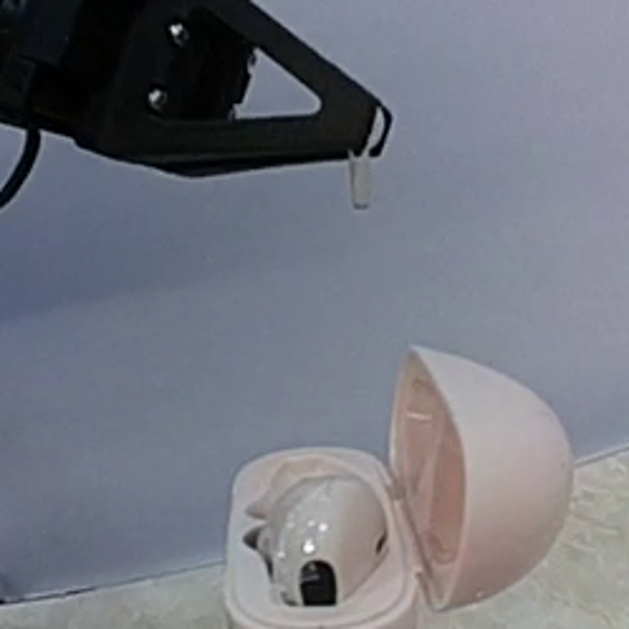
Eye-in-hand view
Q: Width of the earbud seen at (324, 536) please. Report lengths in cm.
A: 1.4 centimetres
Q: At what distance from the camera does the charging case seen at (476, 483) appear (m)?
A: 0.081 metres
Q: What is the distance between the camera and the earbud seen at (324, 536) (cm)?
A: 8.4 centimetres
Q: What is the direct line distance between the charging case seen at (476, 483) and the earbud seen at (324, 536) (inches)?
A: 0.7 inches
